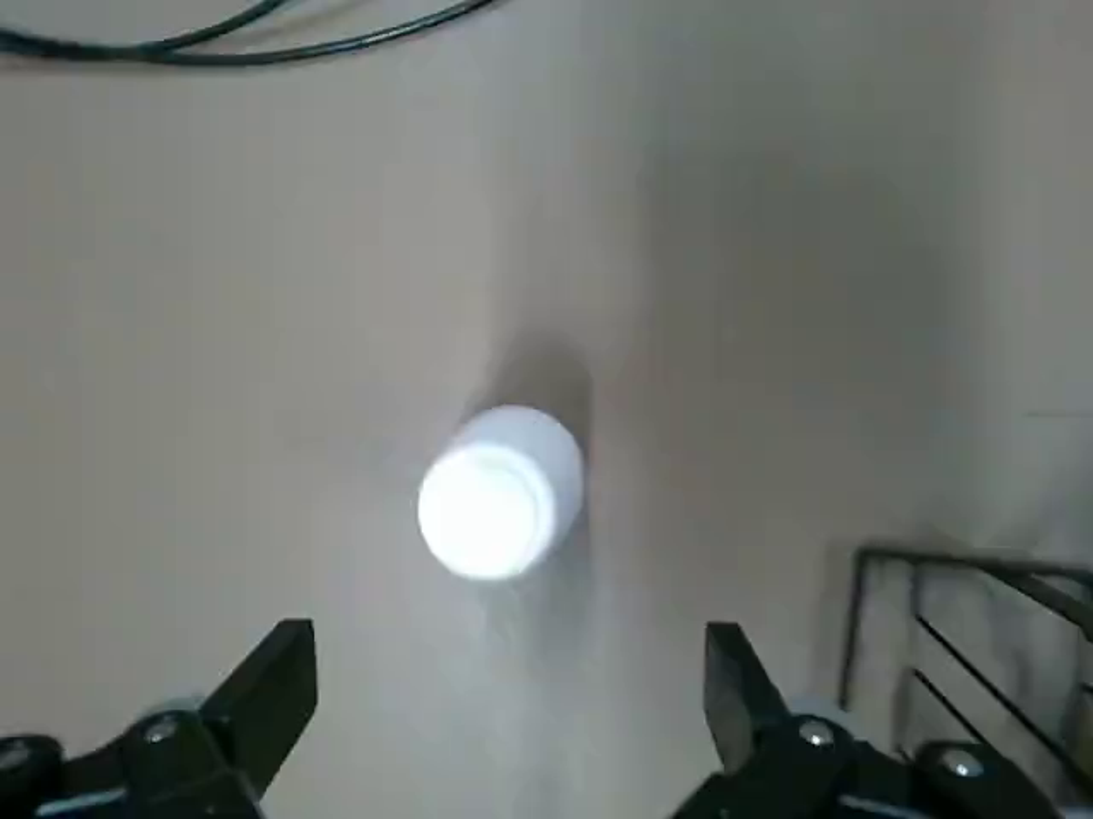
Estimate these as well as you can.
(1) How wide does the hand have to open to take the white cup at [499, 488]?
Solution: 5.9 cm
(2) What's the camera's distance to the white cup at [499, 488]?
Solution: 25.8 cm
